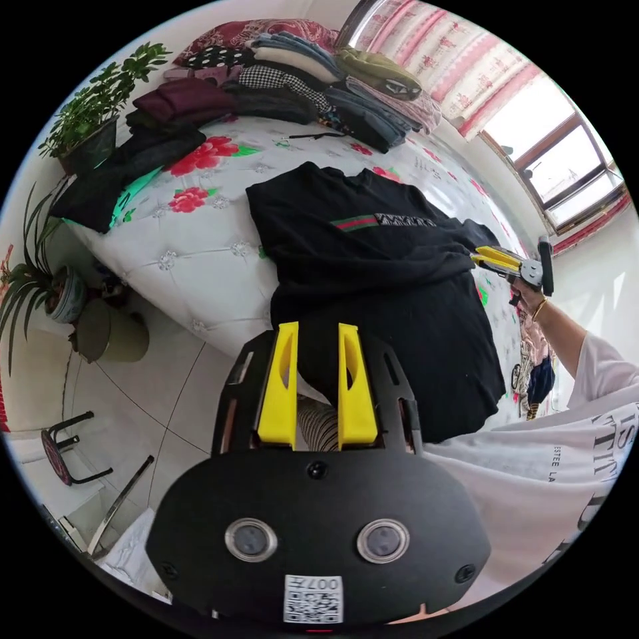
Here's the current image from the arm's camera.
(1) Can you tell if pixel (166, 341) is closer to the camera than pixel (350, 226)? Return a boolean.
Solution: False
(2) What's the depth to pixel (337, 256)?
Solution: 279 millimetres.
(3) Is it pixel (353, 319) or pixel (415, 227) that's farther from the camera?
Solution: Pixel (415, 227).
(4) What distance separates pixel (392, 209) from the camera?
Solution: 369 millimetres.
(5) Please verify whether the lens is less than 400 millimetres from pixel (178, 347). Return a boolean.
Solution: False
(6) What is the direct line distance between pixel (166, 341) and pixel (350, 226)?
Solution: 1067 millimetres.
